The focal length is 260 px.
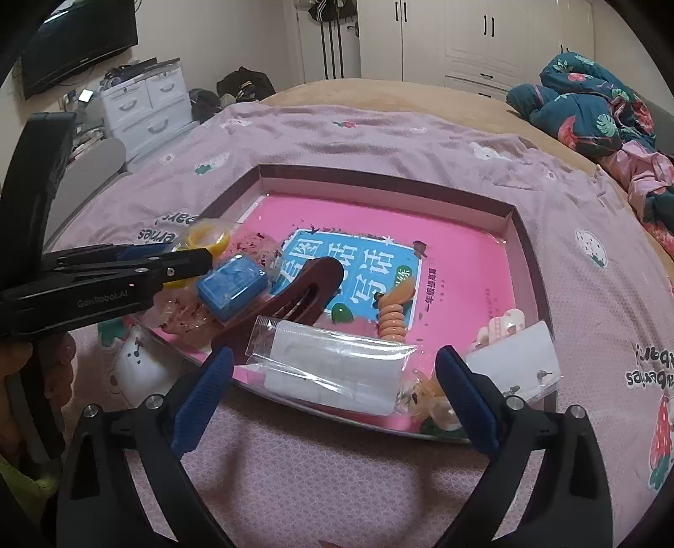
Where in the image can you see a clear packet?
(333, 367)

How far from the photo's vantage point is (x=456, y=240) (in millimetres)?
236

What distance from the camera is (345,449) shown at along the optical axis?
0.409ft

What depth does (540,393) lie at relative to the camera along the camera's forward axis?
0.10 m

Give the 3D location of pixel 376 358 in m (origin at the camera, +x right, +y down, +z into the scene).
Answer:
(0.021, 0.041, 0.125)

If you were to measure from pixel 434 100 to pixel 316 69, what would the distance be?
8.379 feet

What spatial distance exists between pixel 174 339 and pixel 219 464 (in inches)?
3.51

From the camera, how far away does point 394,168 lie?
31.7 cm

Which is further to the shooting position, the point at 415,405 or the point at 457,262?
the point at 457,262

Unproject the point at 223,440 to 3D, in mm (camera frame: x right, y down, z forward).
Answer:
(-70, 102, 127)

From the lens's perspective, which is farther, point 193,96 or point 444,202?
point 193,96

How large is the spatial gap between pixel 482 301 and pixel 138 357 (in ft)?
0.95

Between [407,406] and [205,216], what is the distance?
0.24 metres

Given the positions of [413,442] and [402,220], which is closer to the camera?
[413,442]

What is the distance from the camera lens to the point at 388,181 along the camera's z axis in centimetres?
25.5

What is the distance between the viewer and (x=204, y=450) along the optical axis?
121 mm

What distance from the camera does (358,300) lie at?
7.64 inches

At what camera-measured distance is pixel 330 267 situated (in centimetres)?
18.7
